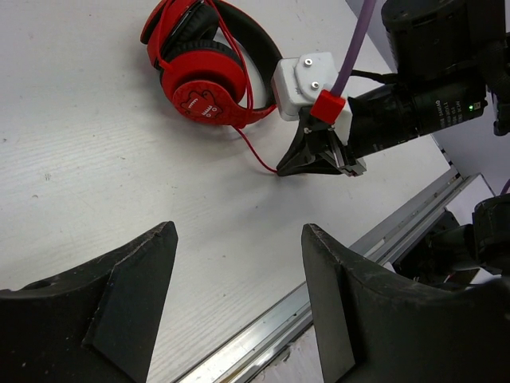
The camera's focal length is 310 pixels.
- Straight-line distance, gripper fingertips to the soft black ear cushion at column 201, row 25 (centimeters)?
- Estimated at 24.5 centimetres.
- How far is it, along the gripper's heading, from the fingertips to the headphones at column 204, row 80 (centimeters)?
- That'd be 18.9 centimetres.
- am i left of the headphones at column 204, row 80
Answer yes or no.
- No.
